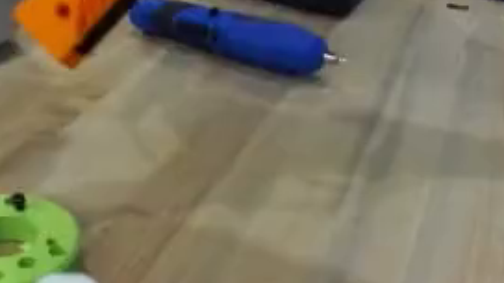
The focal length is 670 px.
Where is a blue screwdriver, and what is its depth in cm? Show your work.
Position in the image: (280, 47)
Edge pixels: (230, 59), (240, 13)
Size in the image = √((240 − 230)² + (59 − 13)²) = 47 px
True size ≈ 4.4 cm
Distance = focal length × true size ÷ size in the image = 670 × 4.4 ÷ 47 = 62.7 cm
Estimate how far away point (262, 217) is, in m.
0.467
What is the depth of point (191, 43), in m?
0.675
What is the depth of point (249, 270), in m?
0.422
